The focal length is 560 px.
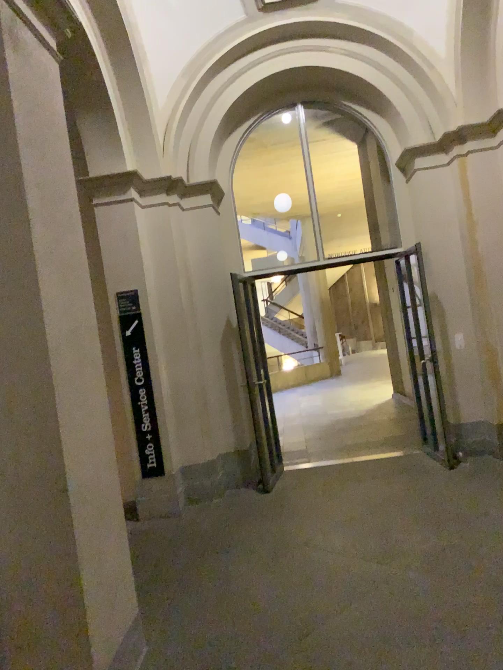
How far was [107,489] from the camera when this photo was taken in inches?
90.7

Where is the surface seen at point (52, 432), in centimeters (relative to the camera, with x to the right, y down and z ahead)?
(-71, 37, 200)

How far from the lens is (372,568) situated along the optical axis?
3332 millimetres

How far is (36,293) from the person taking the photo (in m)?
2.03

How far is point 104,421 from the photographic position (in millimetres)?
2498

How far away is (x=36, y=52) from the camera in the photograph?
234 cm

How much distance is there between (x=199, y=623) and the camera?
9.70 feet

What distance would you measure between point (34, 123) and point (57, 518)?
1534 mm

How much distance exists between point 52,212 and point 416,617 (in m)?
2.53

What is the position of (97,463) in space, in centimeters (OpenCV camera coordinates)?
(-63, 56, 230)

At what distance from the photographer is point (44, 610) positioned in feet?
6.57

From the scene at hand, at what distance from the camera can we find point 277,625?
9.27 ft

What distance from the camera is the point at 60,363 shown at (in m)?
2.07

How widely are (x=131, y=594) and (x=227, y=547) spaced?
1.63 m

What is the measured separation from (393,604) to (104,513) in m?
1.61

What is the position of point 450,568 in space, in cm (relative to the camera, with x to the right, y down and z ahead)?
(116, 139, 321)
